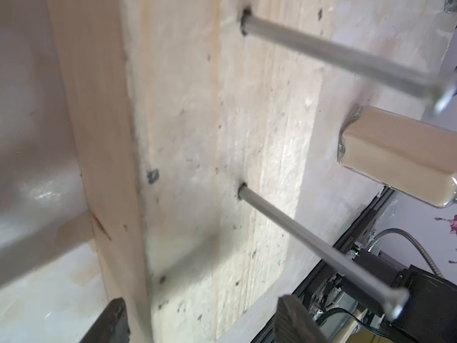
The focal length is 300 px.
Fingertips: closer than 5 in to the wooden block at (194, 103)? yes
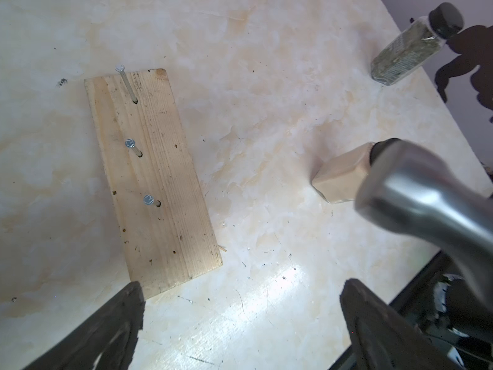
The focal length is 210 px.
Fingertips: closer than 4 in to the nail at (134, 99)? no
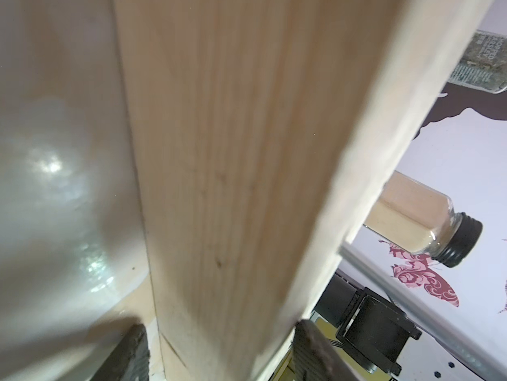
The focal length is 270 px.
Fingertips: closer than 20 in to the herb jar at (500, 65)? yes
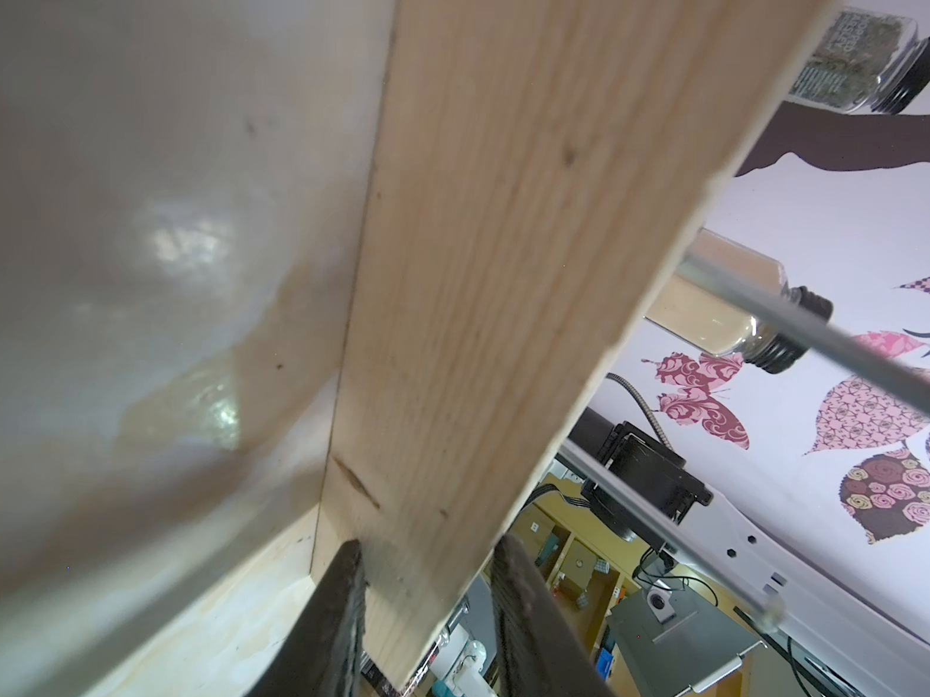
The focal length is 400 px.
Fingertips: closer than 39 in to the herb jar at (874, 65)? yes
